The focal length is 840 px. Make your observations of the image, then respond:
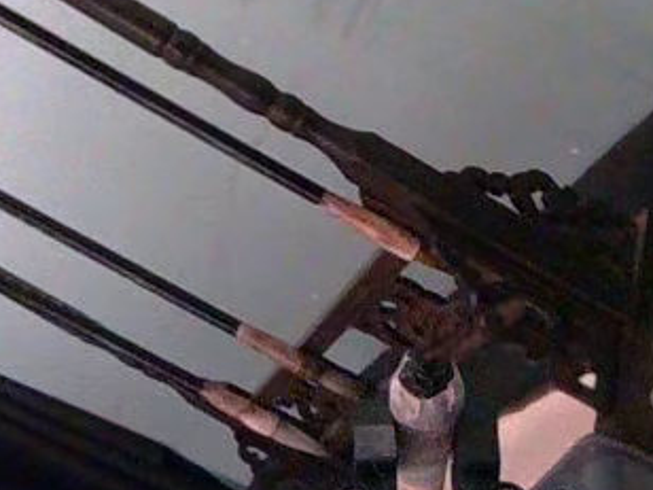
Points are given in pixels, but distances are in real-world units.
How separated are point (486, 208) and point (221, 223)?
1.305ft

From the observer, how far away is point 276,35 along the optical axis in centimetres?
48.5

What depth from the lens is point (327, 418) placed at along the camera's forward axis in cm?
46.4

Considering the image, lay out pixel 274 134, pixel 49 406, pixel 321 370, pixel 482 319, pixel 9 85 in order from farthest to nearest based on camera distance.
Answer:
1. pixel 49 406
2. pixel 9 85
3. pixel 274 134
4. pixel 321 370
5. pixel 482 319

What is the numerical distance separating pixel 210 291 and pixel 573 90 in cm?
41.9

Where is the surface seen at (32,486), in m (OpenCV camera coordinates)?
(-0.367, 0.302, 1.111)

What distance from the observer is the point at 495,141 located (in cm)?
48.9

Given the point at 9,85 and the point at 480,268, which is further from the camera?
the point at 9,85

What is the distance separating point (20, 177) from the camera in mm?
718

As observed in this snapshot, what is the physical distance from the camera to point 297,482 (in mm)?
489

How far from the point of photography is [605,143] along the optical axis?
459mm

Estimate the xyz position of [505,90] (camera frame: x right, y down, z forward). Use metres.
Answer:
(0.100, -0.086, 0.454)

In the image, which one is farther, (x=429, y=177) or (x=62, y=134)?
(x=62, y=134)

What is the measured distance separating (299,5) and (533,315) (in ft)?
0.827

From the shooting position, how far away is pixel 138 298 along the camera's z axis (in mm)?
829

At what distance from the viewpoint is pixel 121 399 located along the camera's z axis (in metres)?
1.067

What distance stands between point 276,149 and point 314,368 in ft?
0.704

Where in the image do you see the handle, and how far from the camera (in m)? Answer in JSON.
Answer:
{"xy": [422, 465], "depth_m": 0.160}
